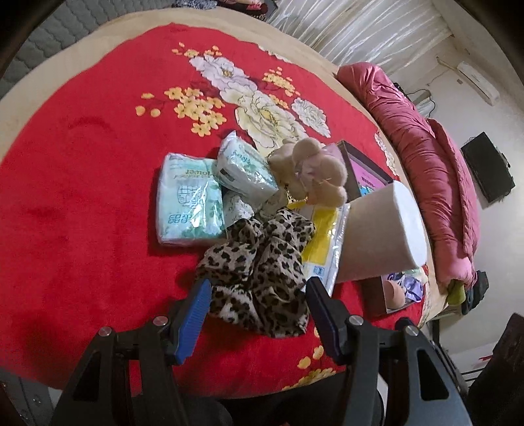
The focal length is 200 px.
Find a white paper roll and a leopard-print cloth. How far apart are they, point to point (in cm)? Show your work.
White paper roll: pixel (380, 229), depth ≈ 14.6 cm
Leopard-print cloth: pixel (259, 272), depth ≈ 13.0 cm
Difference in the image plane ≈ 10.5 cm
Depth difference = 14.6 - 13.0 = 1.6 cm
Distance = sqrt(difference in the image plane^2 + depth difference^2) = sqrt(10.5^2 + 1.6^2) = 10.6 cm
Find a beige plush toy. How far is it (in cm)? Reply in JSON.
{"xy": [314, 170], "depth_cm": 16.6}
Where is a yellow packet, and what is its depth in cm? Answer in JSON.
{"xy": [323, 239], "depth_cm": 15.7}
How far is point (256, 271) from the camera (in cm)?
13.1
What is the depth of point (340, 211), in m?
0.171
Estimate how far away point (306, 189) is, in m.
0.182
